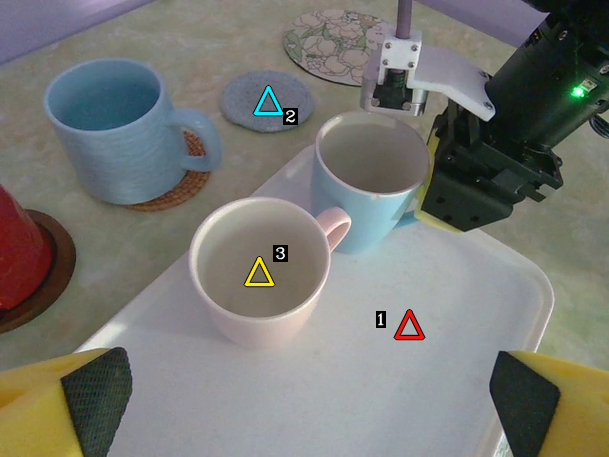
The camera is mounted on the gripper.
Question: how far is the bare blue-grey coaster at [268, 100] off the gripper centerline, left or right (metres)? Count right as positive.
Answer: -0.051

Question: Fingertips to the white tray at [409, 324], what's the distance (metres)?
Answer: 0.234

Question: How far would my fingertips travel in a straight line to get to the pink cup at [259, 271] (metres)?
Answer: 0.205

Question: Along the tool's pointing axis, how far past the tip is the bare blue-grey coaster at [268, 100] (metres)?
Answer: 0.383

